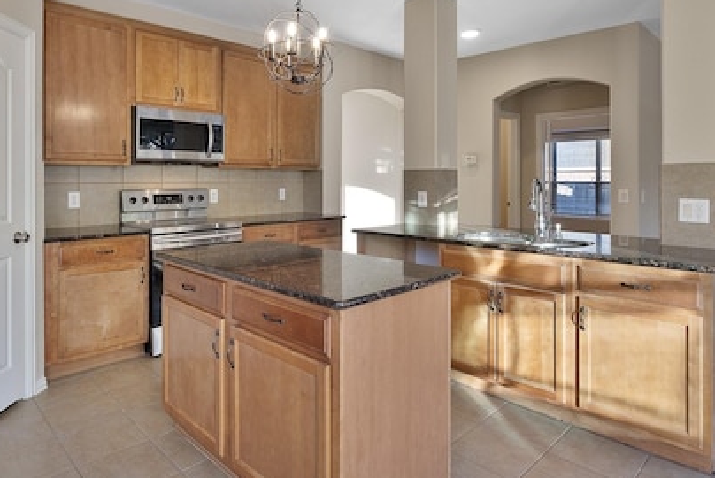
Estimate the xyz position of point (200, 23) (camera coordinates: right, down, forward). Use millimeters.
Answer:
(-1348, -1847, 3814)

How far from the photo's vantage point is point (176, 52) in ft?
11.6

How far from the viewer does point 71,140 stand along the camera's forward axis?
305cm

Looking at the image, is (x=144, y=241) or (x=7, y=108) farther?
(x=144, y=241)

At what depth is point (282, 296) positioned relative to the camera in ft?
5.30

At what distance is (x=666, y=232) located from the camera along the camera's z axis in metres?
2.63

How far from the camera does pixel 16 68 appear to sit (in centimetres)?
238

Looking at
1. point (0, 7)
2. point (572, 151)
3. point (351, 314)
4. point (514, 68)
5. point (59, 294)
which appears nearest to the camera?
point (351, 314)

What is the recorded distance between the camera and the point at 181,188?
394 cm

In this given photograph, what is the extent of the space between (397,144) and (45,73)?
14.5 ft

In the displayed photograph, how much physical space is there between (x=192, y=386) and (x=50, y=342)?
52.0 inches

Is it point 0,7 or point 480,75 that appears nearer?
point 0,7

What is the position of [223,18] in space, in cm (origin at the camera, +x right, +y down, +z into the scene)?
(-116, -191, 386)

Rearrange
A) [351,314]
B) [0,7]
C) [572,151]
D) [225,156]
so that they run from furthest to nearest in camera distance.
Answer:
[572,151] > [225,156] > [0,7] > [351,314]

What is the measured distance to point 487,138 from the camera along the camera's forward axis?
17.7ft

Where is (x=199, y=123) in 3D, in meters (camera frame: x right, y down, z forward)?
(-1.29, -0.95, 3.69)

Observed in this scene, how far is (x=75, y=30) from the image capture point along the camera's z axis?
2979mm

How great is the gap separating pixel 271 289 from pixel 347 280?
0.27m

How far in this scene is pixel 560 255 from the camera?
247 cm

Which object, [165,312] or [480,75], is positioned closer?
[165,312]

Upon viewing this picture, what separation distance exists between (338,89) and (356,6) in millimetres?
1172

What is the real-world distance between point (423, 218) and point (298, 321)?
7.45ft

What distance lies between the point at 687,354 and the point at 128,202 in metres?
3.56
